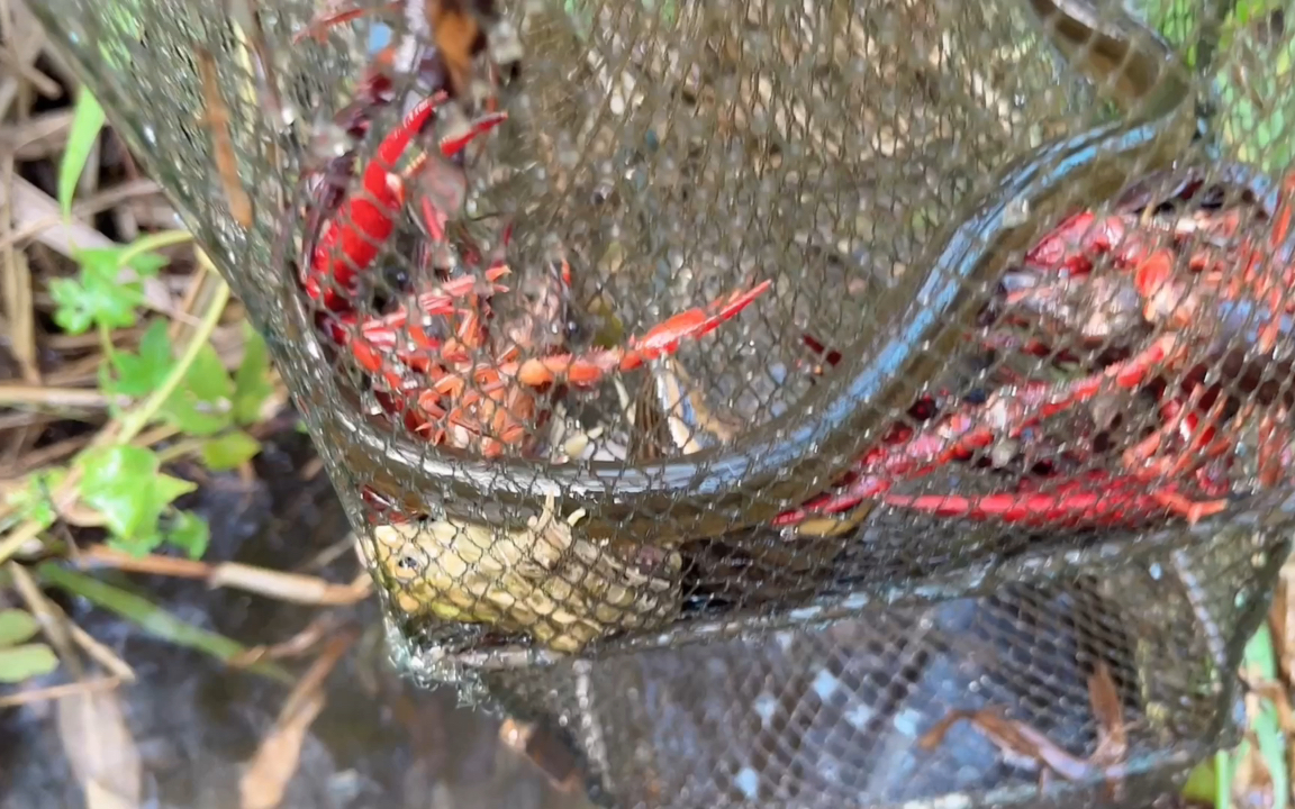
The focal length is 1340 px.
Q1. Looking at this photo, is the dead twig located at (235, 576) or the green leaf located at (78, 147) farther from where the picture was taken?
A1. The dead twig.

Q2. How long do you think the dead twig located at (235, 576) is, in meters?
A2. ~0.089 meters.

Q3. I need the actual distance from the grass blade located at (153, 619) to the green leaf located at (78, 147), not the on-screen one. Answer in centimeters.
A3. ~14.6 centimeters.

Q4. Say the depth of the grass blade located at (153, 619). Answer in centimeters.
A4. ~40.9 centimeters.

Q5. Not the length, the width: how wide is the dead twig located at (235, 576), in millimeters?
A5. ~7 millimeters.

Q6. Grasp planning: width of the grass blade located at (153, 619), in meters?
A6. ~0.008 meters.

